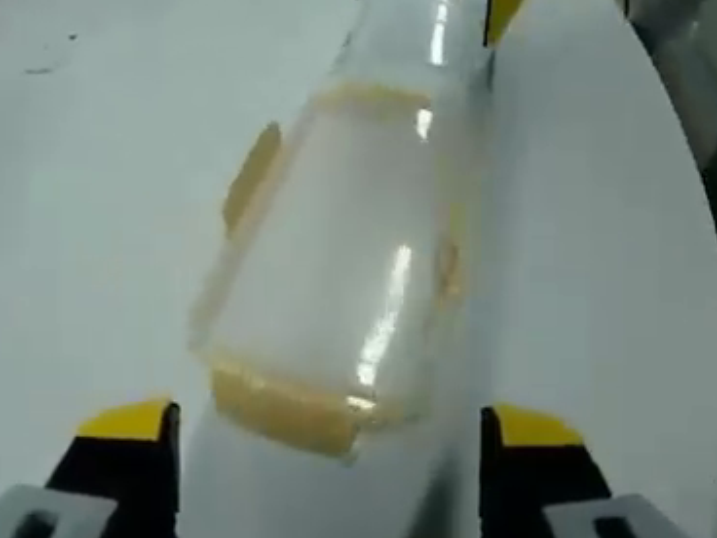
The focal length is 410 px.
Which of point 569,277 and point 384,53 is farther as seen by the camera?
point 384,53

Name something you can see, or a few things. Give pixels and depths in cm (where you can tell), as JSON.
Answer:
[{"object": "clear plastic container", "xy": [351, 252]}, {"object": "white table", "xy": [10, 223], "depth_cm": 20.2}]

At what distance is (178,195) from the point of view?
0.694ft

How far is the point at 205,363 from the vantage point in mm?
172

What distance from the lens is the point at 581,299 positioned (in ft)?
0.611

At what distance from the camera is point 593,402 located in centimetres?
16.4

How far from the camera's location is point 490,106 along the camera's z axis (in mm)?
244

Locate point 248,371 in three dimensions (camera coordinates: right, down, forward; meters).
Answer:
(-0.047, 0.045, 0.172)

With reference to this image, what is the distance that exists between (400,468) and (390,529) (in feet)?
0.088

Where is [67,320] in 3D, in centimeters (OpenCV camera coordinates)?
(-15.2, 3.2, 17.7)

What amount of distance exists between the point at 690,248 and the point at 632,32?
0.885 feet

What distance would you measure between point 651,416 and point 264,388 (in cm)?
18.8

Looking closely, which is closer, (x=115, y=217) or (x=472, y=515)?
(x=472, y=515)

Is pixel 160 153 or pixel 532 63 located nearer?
pixel 160 153

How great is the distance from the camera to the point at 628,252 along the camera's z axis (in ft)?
0.647

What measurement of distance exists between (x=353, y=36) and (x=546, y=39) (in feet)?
0.551

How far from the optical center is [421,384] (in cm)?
17.0

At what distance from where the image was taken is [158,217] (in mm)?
205
